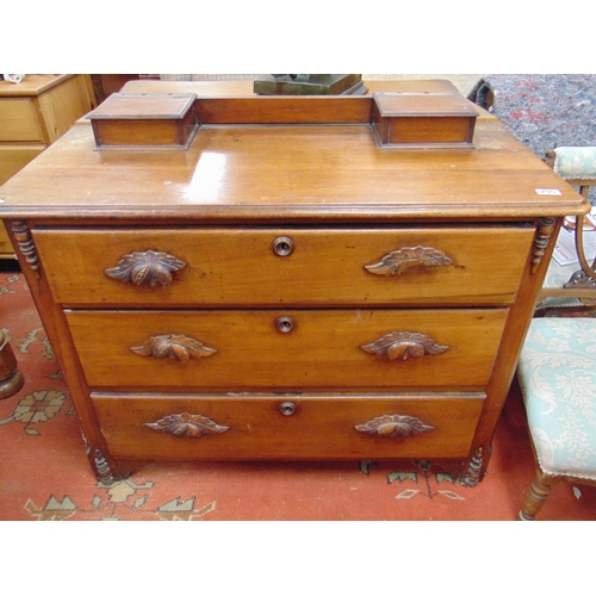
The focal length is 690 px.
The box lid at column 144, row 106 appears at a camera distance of 5 ft.
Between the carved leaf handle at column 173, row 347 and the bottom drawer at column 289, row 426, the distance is 1 ft.
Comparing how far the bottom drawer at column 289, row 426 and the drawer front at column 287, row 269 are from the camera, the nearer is the drawer front.
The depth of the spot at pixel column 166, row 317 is 4 ft.
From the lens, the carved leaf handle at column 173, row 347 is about 4 ft away.
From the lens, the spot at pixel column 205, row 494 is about 5 ft away.
